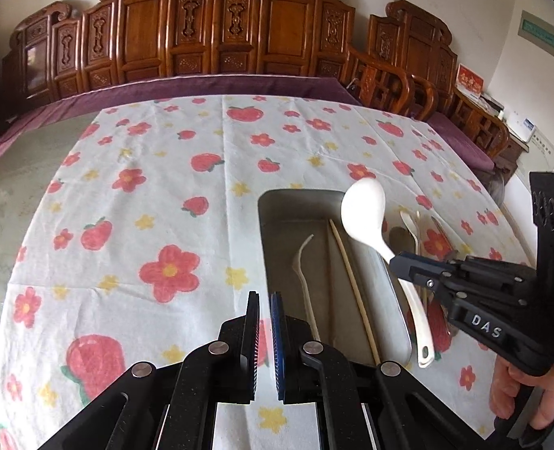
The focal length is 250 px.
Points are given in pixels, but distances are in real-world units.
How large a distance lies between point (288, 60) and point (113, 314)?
1264 mm

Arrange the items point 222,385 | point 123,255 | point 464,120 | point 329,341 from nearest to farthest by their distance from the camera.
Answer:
point 222,385, point 329,341, point 123,255, point 464,120

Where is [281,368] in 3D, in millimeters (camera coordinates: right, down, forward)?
(2, 47, 72)

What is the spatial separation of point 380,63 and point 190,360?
3.643 feet

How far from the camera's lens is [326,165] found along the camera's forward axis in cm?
41.4

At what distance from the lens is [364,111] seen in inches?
24.68

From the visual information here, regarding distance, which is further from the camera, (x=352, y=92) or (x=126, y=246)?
(x=352, y=92)

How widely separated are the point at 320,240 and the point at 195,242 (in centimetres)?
15.2

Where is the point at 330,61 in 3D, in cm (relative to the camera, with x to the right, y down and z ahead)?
(28.7, -84.9, 106.9)

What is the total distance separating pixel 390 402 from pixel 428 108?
1006 millimetres

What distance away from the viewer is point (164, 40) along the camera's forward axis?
0.855m

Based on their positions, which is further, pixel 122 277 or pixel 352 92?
pixel 352 92

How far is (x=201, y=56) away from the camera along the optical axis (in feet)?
3.145

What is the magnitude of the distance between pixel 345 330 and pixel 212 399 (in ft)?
0.678

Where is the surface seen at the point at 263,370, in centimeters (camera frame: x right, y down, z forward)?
(-1.1, 13.3, 20.1)

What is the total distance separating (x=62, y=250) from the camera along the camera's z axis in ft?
0.779

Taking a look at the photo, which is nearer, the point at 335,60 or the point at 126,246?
the point at 126,246

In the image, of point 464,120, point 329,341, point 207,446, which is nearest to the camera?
point 207,446

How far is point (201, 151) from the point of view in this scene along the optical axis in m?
0.394

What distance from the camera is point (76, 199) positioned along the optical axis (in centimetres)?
29.4

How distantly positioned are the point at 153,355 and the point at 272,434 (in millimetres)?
133

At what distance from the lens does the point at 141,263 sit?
0.251 meters

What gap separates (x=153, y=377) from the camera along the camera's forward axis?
0.059 m
